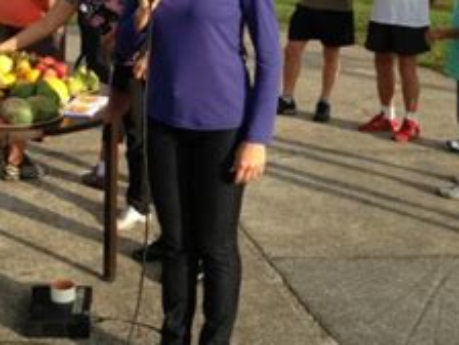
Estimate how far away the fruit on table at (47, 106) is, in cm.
387.1
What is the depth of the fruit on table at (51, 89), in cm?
411.7
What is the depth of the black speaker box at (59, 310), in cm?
379.3
